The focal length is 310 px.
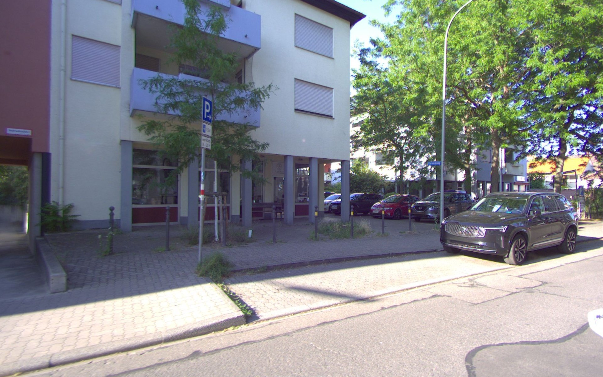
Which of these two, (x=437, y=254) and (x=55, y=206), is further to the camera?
(x=55, y=206)

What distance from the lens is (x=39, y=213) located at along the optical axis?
30.6 feet

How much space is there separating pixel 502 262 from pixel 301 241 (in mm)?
5391

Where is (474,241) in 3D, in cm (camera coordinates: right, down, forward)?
(430, 123, 780)

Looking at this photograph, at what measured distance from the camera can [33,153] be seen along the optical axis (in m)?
9.31

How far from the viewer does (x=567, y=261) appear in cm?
771

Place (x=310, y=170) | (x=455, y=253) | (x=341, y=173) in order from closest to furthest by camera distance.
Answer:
(x=455, y=253) < (x=310, y=170) < (x=341, y=173)

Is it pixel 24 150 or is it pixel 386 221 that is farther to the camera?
pixel 386 221

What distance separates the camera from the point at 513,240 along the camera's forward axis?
25.1 ft

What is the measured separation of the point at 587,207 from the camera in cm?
2441

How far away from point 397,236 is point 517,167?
105ft

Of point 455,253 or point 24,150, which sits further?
point 24,150

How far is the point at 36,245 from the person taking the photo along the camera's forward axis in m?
8.40

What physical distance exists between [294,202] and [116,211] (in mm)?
8025

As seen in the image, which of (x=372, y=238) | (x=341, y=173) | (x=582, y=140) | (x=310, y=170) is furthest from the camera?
(x=582, y=140)

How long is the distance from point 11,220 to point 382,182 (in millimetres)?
37901

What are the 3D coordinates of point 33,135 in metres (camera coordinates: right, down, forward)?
(-8.15, -1.60, 9.32)

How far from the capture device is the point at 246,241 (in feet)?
29.5

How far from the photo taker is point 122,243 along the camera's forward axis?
8.74 meters

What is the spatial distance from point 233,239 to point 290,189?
7.03 meters

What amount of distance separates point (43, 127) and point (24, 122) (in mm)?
460

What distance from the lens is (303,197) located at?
16.6m

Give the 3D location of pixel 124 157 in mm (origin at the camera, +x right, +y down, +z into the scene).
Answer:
(-5693, -1024, 9820)
